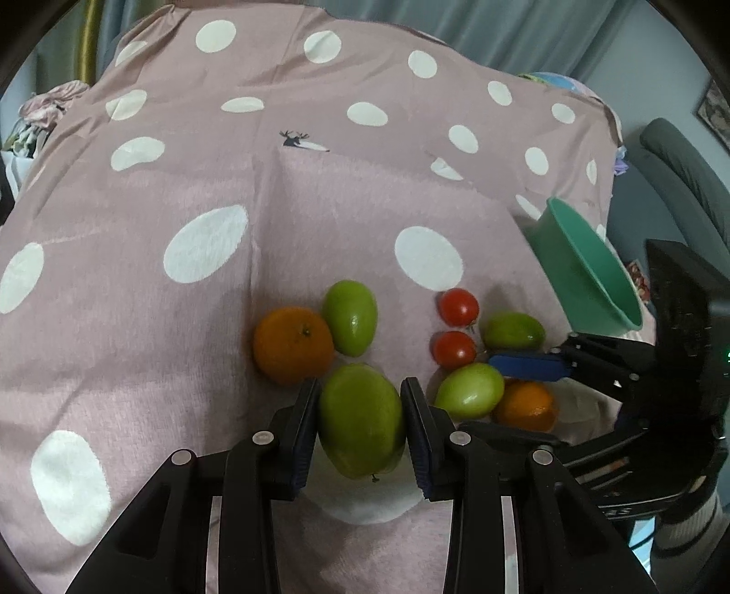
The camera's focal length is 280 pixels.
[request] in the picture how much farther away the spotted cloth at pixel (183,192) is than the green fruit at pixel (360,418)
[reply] 0.095 meters.
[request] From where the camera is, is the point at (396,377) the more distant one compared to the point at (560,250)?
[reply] Nope.
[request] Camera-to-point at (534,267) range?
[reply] 0.260 meters.
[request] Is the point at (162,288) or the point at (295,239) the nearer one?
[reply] The point at (162,288).
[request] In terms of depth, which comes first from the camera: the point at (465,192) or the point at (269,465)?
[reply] The point at (269,465).
